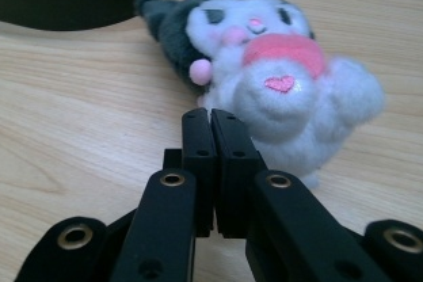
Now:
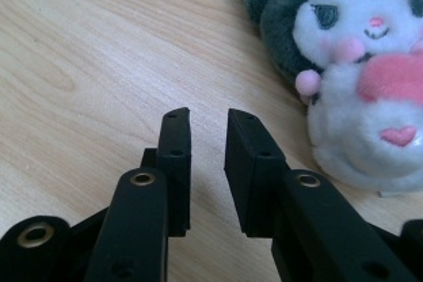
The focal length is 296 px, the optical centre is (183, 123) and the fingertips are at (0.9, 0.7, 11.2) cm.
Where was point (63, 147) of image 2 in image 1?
out of view
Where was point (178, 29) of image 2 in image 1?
[80, 85]
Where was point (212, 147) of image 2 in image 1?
[115, 184]
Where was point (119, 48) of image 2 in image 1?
[24, 111]
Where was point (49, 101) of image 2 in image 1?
out of view
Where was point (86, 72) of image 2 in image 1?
out of view
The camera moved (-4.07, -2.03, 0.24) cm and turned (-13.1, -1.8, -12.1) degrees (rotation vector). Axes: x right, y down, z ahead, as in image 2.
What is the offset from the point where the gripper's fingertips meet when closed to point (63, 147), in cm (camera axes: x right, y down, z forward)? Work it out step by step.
Match in image 1: out of view, so can't triangulate
Estimated depth ≈ 12.6 cm
Right of the camera = (x − centre x) × depth / focal length = (63 − 183) × 12.6 / 296 = -5.1 cm
Down from the camera = (y − centre y) × depth / focal length = (147 − 123) × 12.6 / 296 = 1.0 cm
From the fingertips = (right, down, depth) − fingertips = (-5.1, 1.0, 12.6) − (0.9, 0.7, 11.2) = (-6.0, 0.3, 1.4) cm
Would closing now pinch that exact spot? no
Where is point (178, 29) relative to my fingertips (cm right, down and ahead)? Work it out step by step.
Match in image 1: (80, 85)
Lens distortion: small
With the camera's turn undone = (80, 85) rotated by (13.1, 1.8, 12.1) degrees = (102, -7)
Disparity in x = 102 − 178 = -76 px
Pixels from centre = 102 − 183 = -81 px
Depth = (focal length × move right − pixels from centre × move ahead) / disparity = (296 × (-4.07) − (-81) × 0.24) / (-76) = (-1204.72 − (-19.44)) / (-76) = -1185.28 / (-76) = 15.6 cm
Right of the camera = (x − centre x) × depth / focal length = (178 − 183) × 15.6 / 296 = -0.3 cm
Down from the camera = (y − centre y) × depth / focal length = (29 − 123) × 15.6 / 296 = -5.0 cm
From the fingertips = (right, down, depth) − fingertips = (-0.3, -5.0, 15.6) − (0.9, 0.7, 11.2) = (-1.2, -5.7, 4.4) cm
Would closing now pinch that exact spot? no
